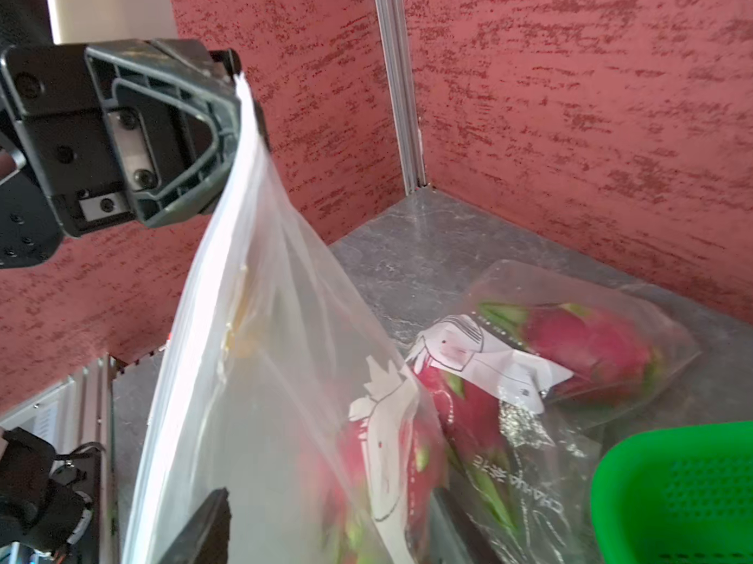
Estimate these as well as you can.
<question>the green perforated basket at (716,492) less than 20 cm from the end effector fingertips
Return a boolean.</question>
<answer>False</answer>
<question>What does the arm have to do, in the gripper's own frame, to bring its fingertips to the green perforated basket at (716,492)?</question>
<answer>Right 28.5 cm, down 14.8 cm and forward 12.1 cm</answer>
